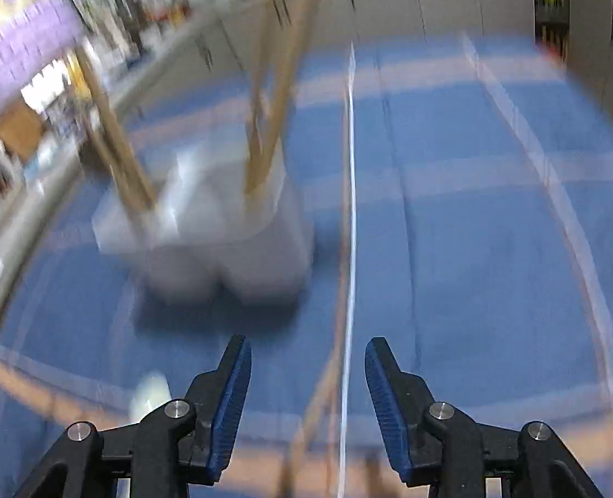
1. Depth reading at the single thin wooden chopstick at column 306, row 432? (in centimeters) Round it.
19 cm
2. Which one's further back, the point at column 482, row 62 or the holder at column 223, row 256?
the point at column 482, row 62
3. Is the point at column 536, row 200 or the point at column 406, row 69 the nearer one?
the point at column 536, row 200
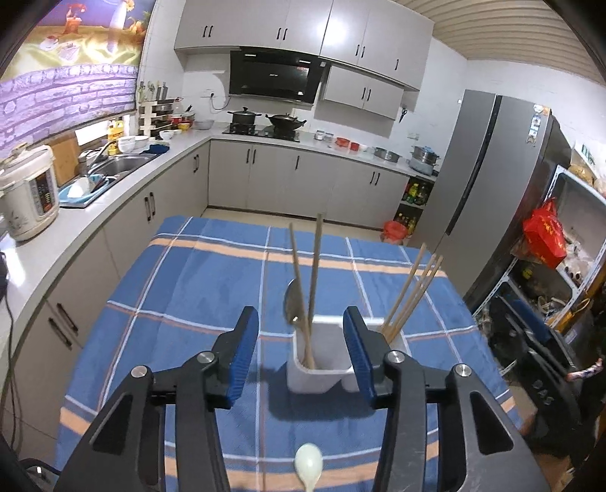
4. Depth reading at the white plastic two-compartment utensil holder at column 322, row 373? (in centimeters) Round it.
23 cm
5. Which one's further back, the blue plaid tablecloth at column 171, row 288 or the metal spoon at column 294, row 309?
the blue plaid tablecloth
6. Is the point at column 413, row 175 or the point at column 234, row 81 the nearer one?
the point at column 234, row 81
